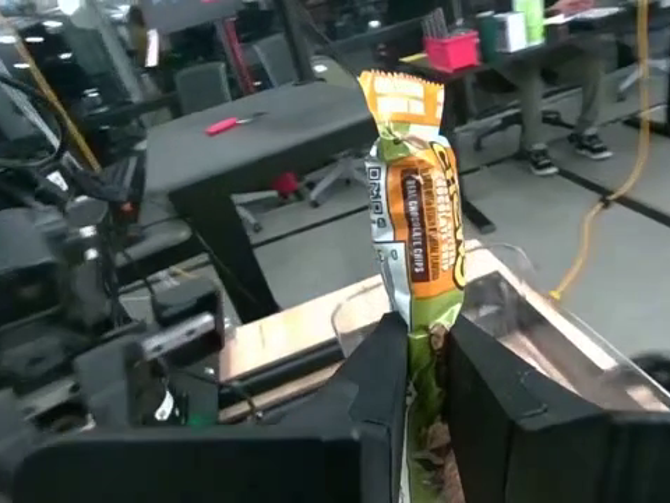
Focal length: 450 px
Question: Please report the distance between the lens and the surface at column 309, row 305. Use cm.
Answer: 57.2 cm

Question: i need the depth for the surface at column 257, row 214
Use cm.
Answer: 308.3 cm

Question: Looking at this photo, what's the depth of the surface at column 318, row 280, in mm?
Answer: 2158 mm

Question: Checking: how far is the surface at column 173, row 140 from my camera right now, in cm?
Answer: 98.6 cm

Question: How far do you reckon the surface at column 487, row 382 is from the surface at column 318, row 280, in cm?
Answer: 209.7 cm

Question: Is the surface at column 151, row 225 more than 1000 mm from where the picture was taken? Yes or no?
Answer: no

